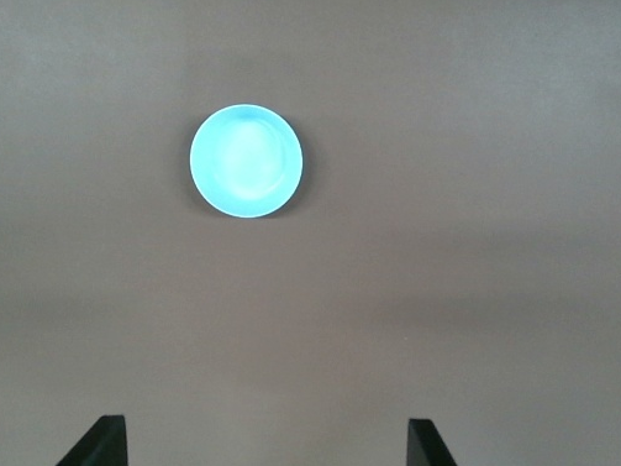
Input: Tell me how far it is between the surface at (x=447, y=443) and the blue bowl at (x=245, y=160). (Unit: cm) A rough figure will do. Just the number.
Output: 47
Input: Which is the closer of the two, the surface at (x=175, y=161) or the surface at (x=447, y=443)?
Output: surface at (x=175, y=161)
Input: What depth does the camera see the surface at (x=158, y=9) at in cm? A rough figure will do. Just the number.
Output: 52
Input: Looking at this photo, what's the depth of the blue bowl at (x=245, y=160) in cm? A rough figure will do. Just the number.
Output: 56
